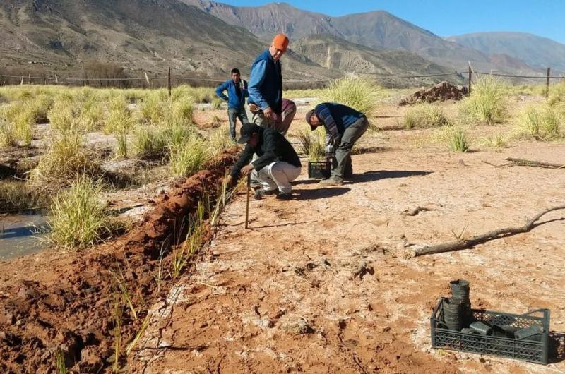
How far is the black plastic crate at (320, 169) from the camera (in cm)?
666.8
